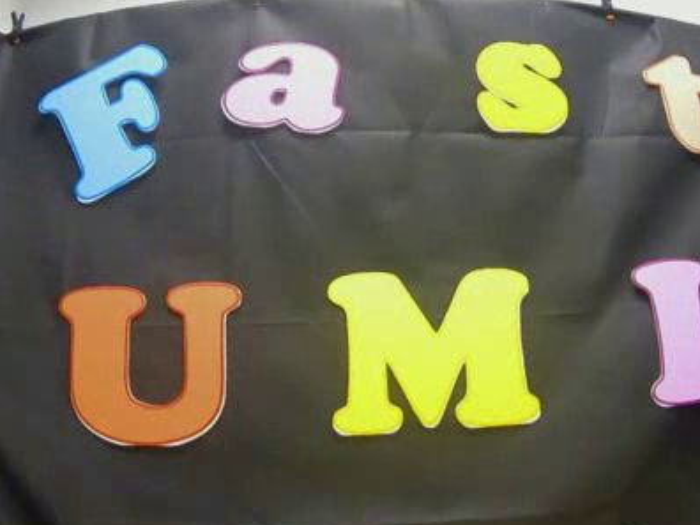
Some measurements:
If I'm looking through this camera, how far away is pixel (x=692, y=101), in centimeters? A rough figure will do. 104cm
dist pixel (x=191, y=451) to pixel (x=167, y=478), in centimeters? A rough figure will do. 7cm
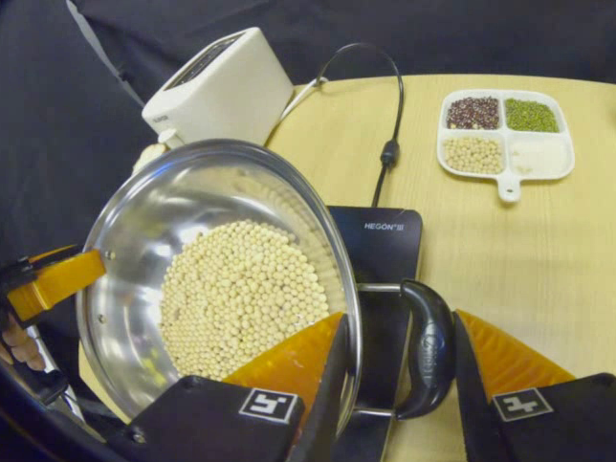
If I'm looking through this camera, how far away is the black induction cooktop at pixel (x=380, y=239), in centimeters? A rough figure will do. 25cm
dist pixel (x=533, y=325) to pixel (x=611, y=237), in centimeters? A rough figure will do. 13cm
